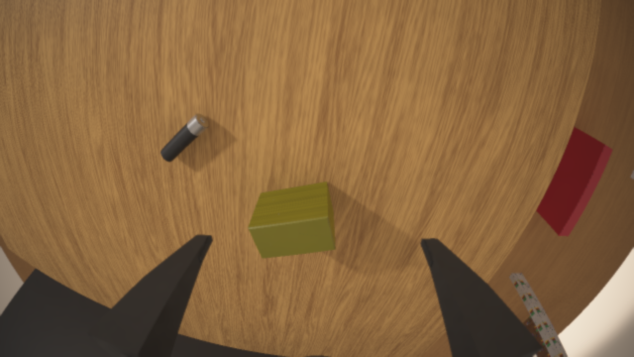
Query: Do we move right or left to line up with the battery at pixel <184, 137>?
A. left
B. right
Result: A. left
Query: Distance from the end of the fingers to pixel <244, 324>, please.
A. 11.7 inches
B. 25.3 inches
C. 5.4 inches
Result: A. 11.7 inches
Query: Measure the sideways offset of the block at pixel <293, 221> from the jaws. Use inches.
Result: 0.7 inches left.
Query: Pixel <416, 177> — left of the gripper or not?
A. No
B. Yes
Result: A. No
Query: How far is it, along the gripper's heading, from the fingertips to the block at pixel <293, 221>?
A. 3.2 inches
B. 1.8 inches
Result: B. 1.8 inches
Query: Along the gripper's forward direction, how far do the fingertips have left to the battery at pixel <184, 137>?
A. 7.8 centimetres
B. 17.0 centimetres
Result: A. 7.8 centimetres
